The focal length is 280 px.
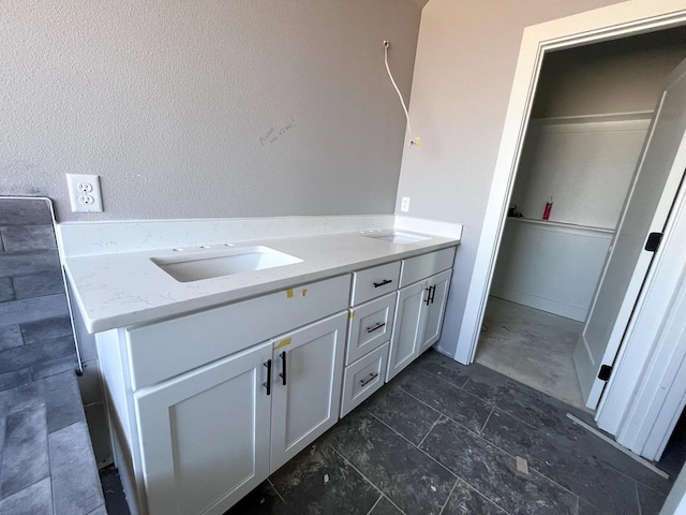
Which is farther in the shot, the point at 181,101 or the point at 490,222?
the point at 490,222

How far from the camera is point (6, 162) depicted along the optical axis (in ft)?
2.50

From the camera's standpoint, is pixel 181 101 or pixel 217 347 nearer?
pixel 217 347

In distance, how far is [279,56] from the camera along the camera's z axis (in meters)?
1.22

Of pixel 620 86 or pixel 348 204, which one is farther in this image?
pixel 620 86

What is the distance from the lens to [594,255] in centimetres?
267

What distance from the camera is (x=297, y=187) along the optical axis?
1.44 metres

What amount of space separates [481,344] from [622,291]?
95 centimetres

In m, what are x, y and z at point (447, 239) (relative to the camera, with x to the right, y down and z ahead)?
(0.67, -0.11, 1.79)

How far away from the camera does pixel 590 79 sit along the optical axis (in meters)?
2.49

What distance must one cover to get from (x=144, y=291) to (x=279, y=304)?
1.14 feet

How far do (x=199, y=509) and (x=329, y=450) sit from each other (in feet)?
1.86

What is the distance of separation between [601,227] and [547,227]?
42 centimetres

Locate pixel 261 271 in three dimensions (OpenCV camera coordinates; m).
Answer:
(-0.26, 0.05, 0.88)

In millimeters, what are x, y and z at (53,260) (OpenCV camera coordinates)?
(-889, 8, 860)

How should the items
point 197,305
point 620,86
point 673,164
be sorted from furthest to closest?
point 620,86
point 673,164
point 197,305

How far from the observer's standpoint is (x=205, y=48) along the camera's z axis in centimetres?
103

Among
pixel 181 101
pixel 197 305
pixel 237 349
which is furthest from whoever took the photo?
pixel 181 101

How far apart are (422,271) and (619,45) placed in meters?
2.48

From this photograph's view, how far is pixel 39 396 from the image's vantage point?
838 millimetres

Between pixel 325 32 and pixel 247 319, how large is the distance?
4.58ft

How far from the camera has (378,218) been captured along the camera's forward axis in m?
1.96

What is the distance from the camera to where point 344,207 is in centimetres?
172
